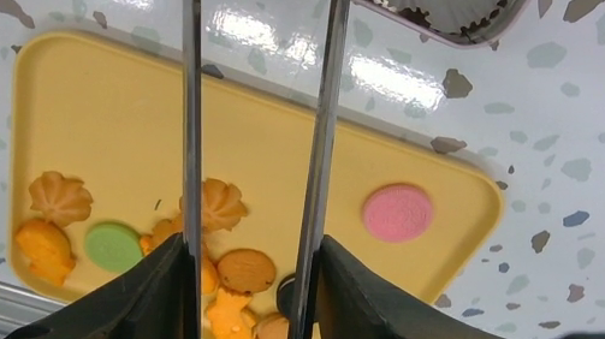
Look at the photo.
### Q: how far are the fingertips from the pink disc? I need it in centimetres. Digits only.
18.2

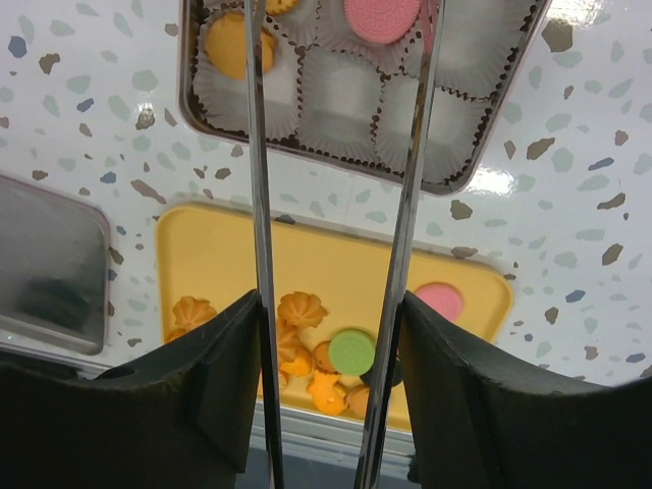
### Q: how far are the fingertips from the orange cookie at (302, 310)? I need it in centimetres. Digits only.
21.9

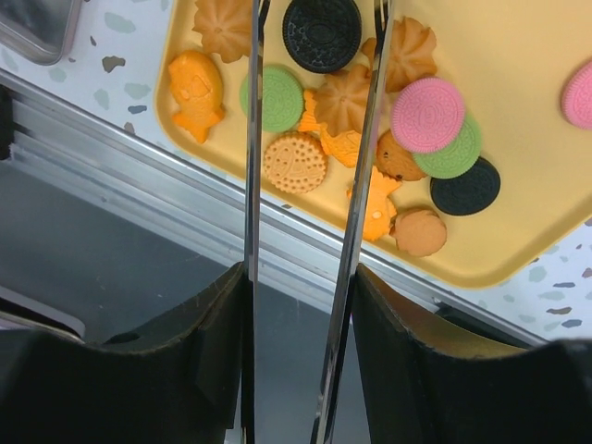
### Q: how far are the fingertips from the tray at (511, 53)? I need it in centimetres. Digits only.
18.0

